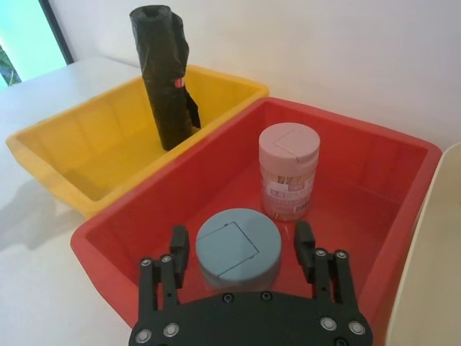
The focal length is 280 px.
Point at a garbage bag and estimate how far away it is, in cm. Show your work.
Pixel: (164, 80)
Endpoints: (143, 81), (185, 72)
Apparent size = √((185 - 143)² + (81 - 72)²) = 43 px
Actual size ≈ 4.7 cm
Distance = focal length · actual size / apparent size = 280 · 4.7 / 43 = 30.6 cm
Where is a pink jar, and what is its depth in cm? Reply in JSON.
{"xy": [288, 169], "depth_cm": 22.2}
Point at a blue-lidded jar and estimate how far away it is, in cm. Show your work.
Pixel: (238, 249)
Endpoints: (196, 248), (281, 248)
Apparent size = 281 - 196 = 85 px
Actual size ≈ 4.7 cm
Distance = focal length · actual size / apparent size = 280 · 4.7 / 85 = 15.5 cm
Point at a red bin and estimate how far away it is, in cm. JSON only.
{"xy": [360, 151], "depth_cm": 26.6}
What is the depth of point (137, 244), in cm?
23.1
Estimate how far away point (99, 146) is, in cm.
36.6
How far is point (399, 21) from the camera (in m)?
0.279
